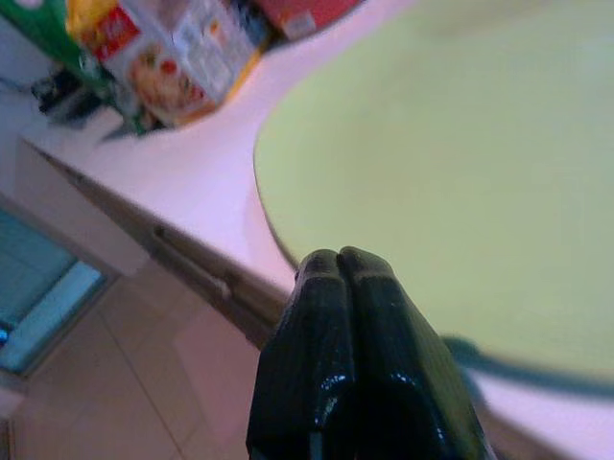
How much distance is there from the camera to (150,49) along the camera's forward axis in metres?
0.31

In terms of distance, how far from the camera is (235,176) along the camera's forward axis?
246 millimetres

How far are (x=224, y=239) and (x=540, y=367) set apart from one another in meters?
0.15

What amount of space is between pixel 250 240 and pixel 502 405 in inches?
5.06

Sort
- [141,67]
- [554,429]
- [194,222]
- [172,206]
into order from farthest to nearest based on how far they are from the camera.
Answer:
[141,67]
[172,206]
[194,222]
[554,429]

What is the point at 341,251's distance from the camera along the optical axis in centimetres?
9.9

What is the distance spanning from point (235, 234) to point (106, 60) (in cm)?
23.8

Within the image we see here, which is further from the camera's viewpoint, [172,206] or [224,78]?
[224,78]

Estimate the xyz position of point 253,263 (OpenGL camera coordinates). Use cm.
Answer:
(-2.5, -1.5, -17.8)

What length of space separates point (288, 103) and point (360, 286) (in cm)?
18.2

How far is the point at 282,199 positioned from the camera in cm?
18.5

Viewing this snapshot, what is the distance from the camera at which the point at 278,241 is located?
6.76 inches

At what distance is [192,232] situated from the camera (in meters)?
0.23

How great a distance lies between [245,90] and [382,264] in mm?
302

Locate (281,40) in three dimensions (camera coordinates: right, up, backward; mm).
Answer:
(-28, 189, -382)

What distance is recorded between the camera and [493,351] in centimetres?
9.9

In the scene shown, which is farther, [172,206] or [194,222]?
[172,206]

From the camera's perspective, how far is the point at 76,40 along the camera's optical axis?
324 millimetres

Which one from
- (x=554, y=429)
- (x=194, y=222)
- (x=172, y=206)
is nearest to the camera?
(x=554, y=429)

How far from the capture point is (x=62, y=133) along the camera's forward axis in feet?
2.55

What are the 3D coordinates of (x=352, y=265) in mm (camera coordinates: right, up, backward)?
(10, -8, -86)

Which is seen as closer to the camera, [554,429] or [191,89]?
[554,429]

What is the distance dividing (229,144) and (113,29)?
134mm
